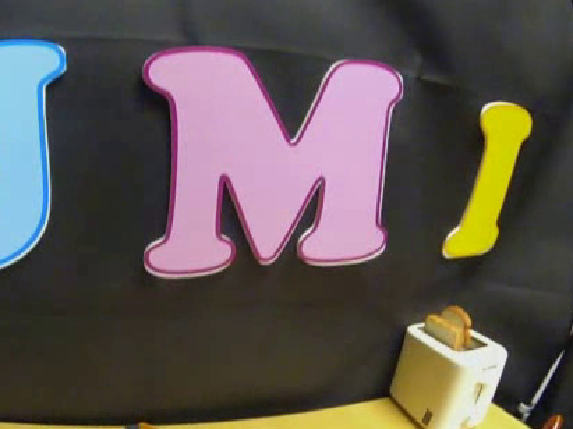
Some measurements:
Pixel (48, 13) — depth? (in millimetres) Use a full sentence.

The distance between the lens and pixel (48, 13) is 400mm.

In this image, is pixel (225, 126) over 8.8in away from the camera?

Yes

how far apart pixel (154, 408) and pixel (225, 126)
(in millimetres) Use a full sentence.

The 3D distance between pixel (154, 408) and pixel (225, 126) comes to 504mm.

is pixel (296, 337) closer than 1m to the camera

Yes

